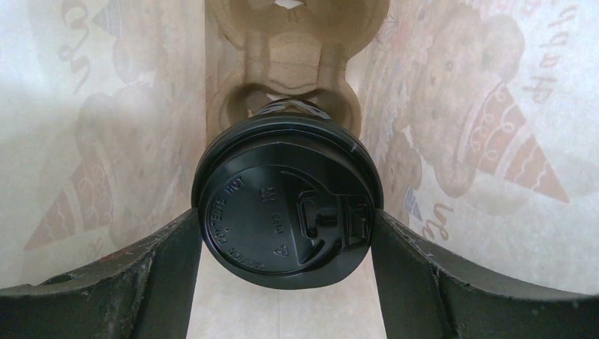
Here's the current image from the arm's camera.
Along the camera's viewing axis, point (299, 22) is 204 mm out.
Point (299, 22) lies at a distance from point (438, 286) of about 177 mm.
The distance between the camera and point (288, 253) comes out to 140 mm.
A string stretched from point (288, 253) to point (348, 100) would measure 124 mm.
